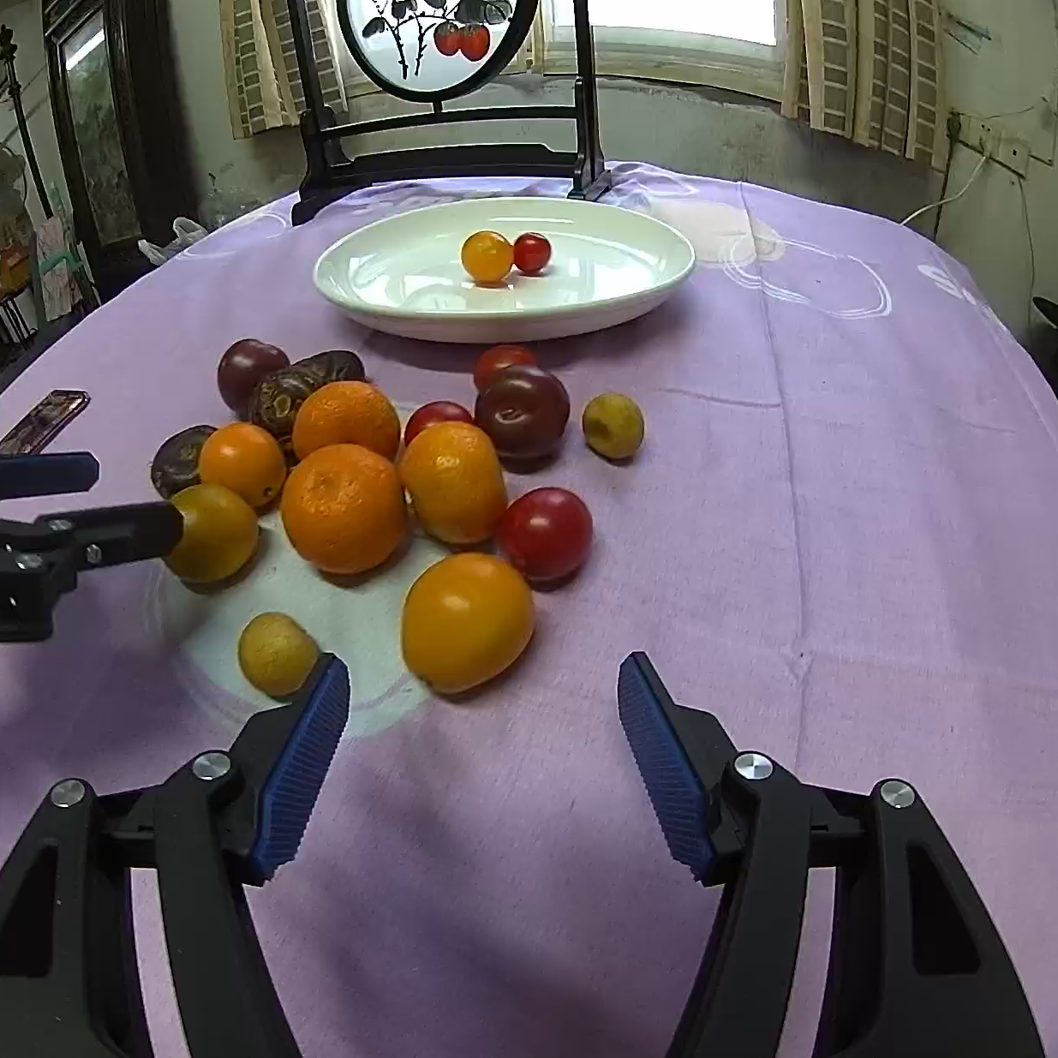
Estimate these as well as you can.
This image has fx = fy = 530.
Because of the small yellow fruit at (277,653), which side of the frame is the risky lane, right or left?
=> Left.
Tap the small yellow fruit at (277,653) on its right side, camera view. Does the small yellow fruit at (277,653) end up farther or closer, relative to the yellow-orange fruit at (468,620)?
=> Farther.
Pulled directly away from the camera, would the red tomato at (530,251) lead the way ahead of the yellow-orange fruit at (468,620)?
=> Yes.
